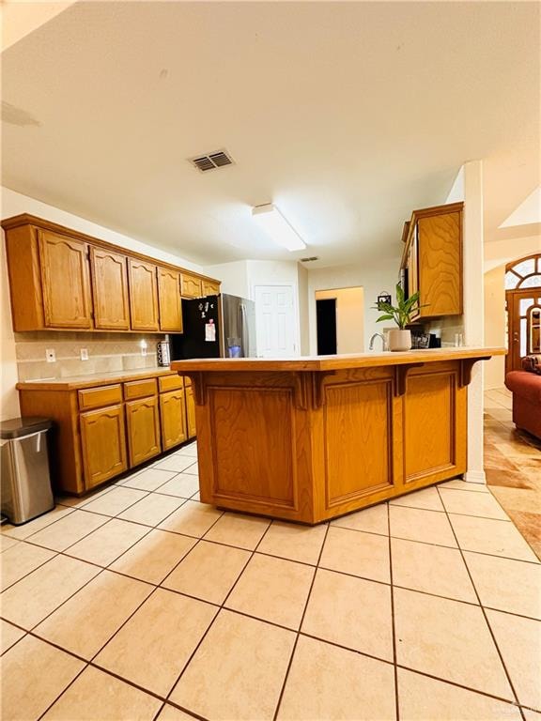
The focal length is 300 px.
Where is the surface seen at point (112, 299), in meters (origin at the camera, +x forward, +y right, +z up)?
(2.96, -1.56, 0.60)

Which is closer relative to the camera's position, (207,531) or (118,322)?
(207,531)

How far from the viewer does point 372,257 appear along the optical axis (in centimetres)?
508

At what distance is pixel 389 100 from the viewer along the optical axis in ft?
5.65

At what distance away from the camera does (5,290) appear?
239 cm

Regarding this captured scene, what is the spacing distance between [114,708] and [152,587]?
1.58ft

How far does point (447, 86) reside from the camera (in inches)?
64.1

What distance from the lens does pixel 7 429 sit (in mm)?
2023

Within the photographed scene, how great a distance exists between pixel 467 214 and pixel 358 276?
10.3 feet

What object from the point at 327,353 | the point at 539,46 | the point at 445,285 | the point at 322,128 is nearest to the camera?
the point at 539,46

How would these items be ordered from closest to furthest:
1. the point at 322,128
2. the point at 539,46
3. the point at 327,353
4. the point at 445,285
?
the point at 539,46, the point at 322,128, the point at 445,285, the point at 327,353

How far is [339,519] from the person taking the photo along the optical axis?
6.16 ft

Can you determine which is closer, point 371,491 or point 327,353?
point 371,491

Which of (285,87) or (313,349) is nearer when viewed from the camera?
(285,87)

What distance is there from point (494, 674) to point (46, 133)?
10.9 feet

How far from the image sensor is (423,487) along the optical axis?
7.23ft

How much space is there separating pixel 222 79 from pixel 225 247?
2666 millimetres

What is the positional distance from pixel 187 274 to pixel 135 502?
2856 millimetres

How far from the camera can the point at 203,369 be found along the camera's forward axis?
1729mm

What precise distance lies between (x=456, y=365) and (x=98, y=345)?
3.32 meters

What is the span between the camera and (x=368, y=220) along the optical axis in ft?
11.4

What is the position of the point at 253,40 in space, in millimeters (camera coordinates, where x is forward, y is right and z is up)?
(1351, -78, 1441)

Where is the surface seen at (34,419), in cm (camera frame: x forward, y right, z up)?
(230, -181, -45)
